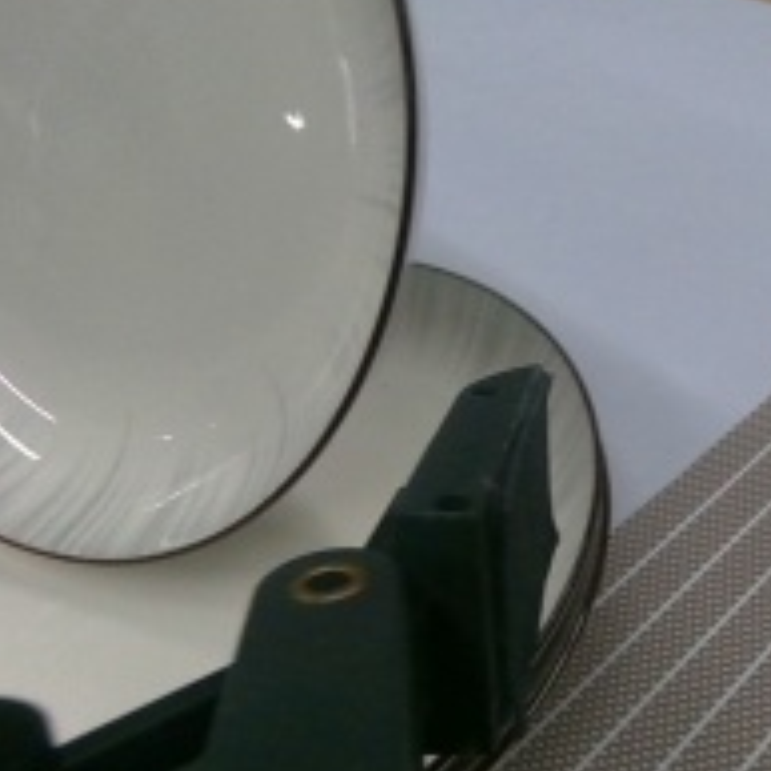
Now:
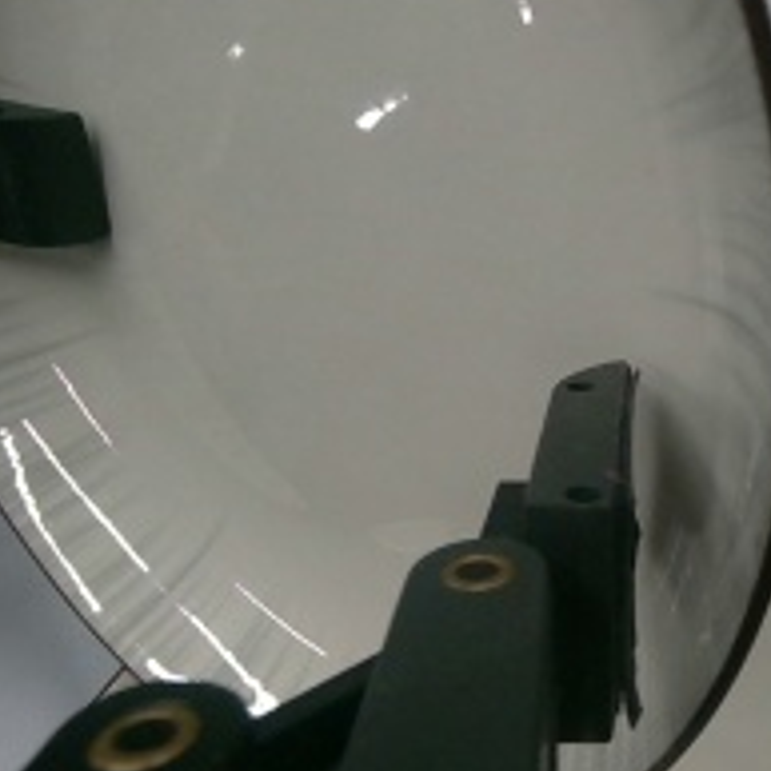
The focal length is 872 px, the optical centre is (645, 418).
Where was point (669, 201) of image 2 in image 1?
[335, 62]
